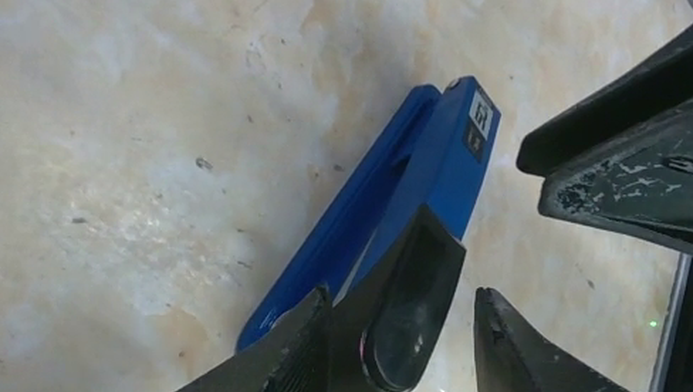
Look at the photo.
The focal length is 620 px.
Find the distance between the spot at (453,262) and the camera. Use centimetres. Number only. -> 20.1
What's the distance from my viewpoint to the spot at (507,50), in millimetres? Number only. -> 327
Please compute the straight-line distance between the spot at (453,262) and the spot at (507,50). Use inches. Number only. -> 6.7
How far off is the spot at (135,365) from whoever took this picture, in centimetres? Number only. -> 19.4
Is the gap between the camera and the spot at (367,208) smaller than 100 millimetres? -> No.
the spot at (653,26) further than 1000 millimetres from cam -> No.
